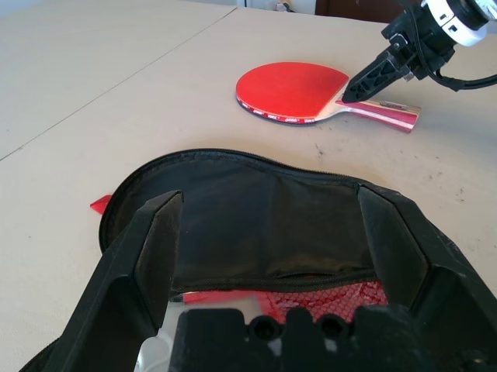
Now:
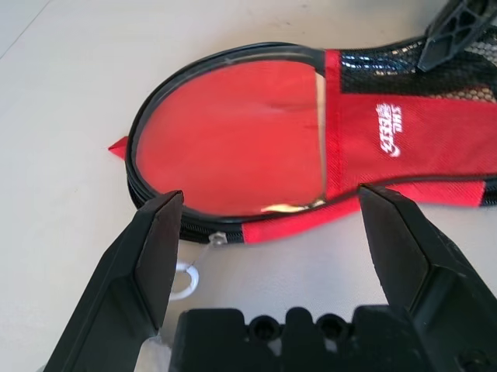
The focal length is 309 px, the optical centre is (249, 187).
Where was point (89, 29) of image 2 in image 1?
[195, 103]
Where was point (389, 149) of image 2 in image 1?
hidden
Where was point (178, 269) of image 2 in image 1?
hidden
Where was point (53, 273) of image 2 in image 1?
hidden
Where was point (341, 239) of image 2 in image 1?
hidden
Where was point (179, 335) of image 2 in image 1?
on the gripper
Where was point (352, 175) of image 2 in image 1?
hidden
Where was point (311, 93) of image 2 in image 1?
hidden
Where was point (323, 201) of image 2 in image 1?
hidden
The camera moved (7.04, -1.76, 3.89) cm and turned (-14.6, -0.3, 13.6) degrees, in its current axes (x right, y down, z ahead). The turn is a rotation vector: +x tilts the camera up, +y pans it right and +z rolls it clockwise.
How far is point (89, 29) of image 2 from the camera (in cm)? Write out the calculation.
Same point in image 1: (195, 103)
Lens distortion: small
Corrected for the turn = (195, 103) rotated by (14.6, 0.3, -13.6) degrees = (161, 28)
Disparity in x = 161 - 89 = 72 px
Pixels from centre = 161 - 249 = -88 px
Depth = (focal length * move right - pixels from centre * move ahead) / disparity = (309 * 7.04 - (-88) * 3.89) / 72 = (2175.36 - (-342.32)) / 72 = 2517.68 / 72 = 35.0 cm
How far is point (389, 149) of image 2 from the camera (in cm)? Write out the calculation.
Same point in image 1: hidden, so can't triangulate
Depth by eye ~ 20.0 cm
